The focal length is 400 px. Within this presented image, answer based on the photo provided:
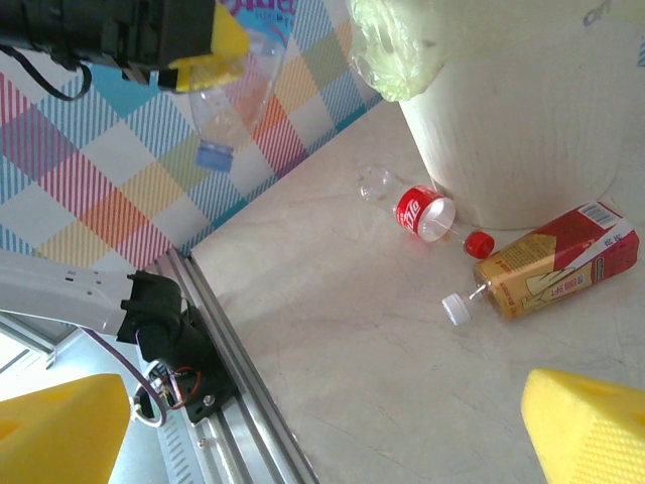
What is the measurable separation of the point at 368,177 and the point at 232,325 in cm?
33.2

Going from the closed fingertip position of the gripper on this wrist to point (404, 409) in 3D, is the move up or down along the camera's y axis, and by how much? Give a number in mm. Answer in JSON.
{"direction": "down", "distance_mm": 132}

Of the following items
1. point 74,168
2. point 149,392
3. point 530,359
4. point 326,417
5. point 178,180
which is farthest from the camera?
point 178,180

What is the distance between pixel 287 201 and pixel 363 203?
16.5 centimetres

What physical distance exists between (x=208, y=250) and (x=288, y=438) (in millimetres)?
416

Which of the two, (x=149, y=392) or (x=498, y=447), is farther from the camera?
(x=149, y=392)

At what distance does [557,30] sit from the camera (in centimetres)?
30.1

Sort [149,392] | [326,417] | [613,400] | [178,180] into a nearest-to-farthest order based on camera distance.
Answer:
[613,400], [326,417], [149,392], [178,180]

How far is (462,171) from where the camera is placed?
17.60 inches

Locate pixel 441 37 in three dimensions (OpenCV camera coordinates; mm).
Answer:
(102, -170, 324)

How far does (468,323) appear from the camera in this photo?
1.407 feet

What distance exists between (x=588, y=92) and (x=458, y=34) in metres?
0.135

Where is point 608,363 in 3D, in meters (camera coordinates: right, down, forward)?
(0.257, 0.106, 0.347)

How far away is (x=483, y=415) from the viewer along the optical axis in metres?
0.362

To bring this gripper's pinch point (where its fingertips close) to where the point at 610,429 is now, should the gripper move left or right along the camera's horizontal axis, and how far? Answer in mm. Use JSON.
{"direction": "right", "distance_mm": 48}

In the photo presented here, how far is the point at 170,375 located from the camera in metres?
0.538

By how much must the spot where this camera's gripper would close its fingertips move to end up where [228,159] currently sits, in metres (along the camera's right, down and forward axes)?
(-0.078, -0.106, 0.244)

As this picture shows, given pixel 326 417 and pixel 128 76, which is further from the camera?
pixel 326 417

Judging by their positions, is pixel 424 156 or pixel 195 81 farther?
pixel 424 156

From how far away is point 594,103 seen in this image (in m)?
0.357

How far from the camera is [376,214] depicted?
2.006ft

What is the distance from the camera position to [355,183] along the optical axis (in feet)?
2.268

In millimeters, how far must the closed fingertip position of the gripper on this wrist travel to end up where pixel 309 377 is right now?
397

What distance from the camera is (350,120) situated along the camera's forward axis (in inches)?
35.68

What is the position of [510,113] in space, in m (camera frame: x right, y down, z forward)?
(0.176, -0.119, 0.360)

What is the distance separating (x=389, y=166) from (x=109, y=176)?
0.493 m

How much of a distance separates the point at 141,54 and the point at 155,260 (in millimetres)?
597
